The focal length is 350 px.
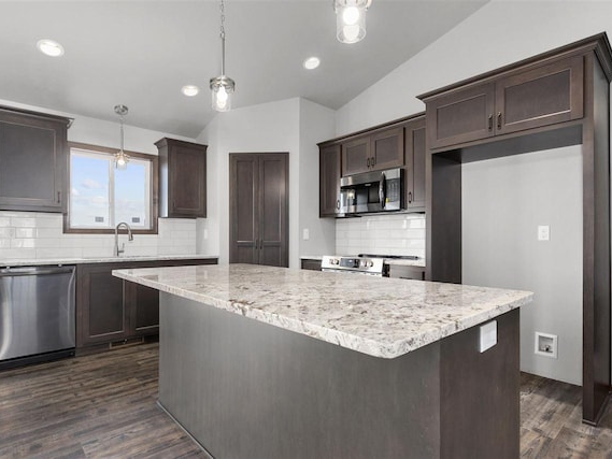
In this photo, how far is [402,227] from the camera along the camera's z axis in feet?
12.7

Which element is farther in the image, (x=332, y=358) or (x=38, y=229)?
(x=38, y=229)

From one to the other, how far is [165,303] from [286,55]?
103 inches

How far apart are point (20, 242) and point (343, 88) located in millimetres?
3812

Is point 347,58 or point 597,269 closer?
point 597,269

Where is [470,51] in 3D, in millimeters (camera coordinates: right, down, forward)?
(1531, -1662, 3327)

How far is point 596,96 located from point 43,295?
445 cm

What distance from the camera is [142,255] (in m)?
4.27

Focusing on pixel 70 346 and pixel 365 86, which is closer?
pixel 70 346

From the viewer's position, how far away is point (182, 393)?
2.04 m

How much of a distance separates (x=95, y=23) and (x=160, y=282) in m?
2.30

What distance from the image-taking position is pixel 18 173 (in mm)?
3215

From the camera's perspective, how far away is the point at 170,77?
349 centimetres

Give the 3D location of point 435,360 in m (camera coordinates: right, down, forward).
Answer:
(0.33, 0.34, 0.92)

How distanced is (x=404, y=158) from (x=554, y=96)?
4.59 ft

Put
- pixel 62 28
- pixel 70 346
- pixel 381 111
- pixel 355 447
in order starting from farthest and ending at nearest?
pixel 381 111 → pixel 70 346 → pixel 62 28 → pixel 355 447

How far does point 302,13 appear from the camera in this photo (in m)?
2.97

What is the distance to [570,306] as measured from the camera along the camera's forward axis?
272 centimetres

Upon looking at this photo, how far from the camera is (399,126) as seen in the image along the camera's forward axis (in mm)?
3576

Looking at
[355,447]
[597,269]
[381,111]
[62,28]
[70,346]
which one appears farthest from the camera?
[381,111]

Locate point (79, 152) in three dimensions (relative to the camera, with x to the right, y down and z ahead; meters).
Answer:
(-2.56, -0.87, 3.93)

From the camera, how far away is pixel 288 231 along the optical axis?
422cm

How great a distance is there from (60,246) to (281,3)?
325 centimetres
